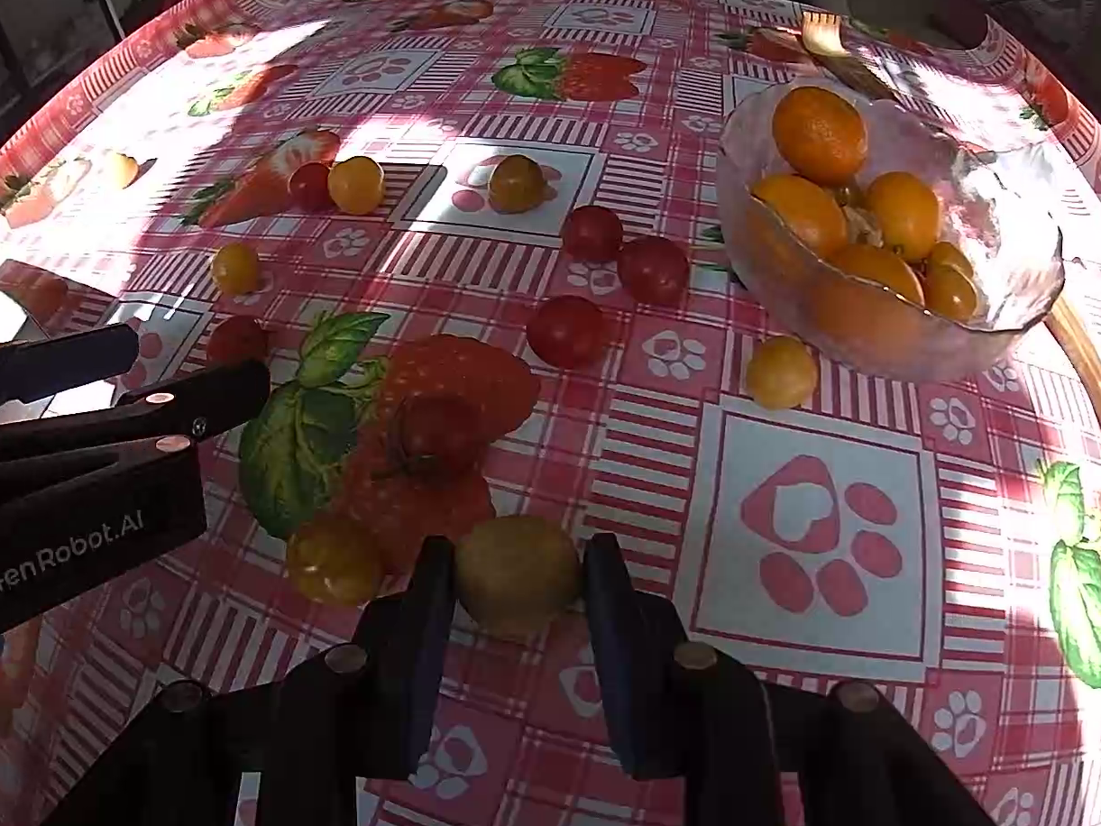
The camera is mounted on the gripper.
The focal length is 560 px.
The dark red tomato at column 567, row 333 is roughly 2.2 centimeters across.
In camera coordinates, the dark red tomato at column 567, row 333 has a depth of 14.9 centimeters.
